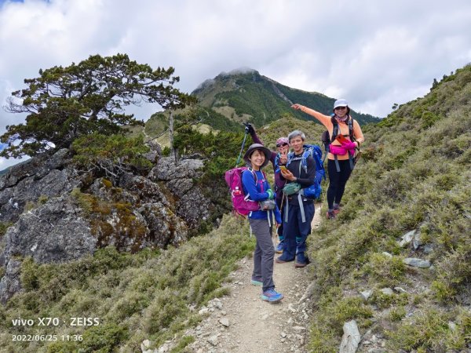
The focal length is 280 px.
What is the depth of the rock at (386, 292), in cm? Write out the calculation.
Edge pixels: (380, 289), (393, 293)
Real span ~ 18.9 cm
Span in the image = sqrt((393 - 380)**2 + (293 - 289)**2) = 14 px
Depth = focal length * real span / span in the image = 280 * 18.9 / 14 = 378.0 cm
